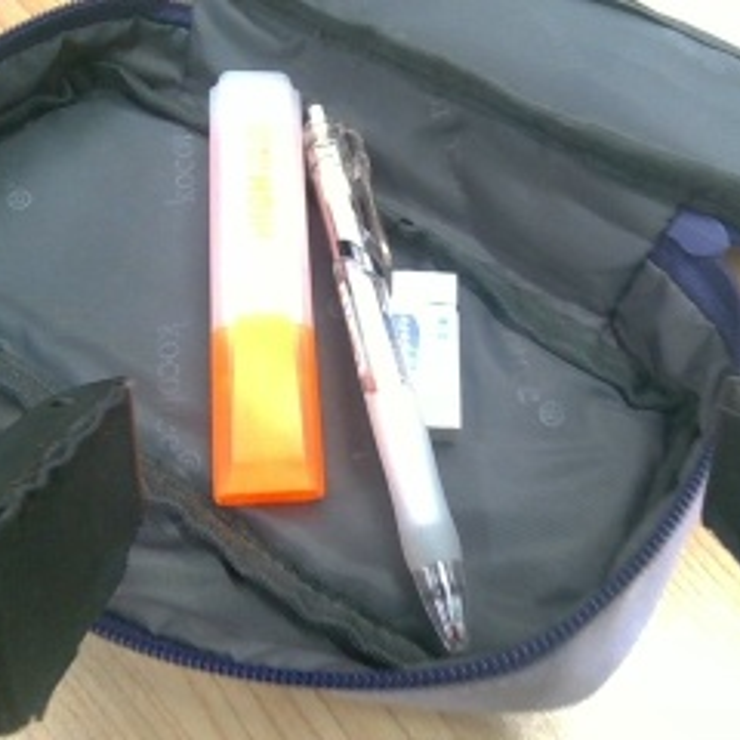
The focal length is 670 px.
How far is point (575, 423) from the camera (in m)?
0.165
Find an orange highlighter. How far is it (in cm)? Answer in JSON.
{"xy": [266, 430], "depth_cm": 14.8}
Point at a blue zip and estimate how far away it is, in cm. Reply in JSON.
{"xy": [701, 275], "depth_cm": 15.9}
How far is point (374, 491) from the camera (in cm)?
15.5
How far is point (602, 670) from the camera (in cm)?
12.9
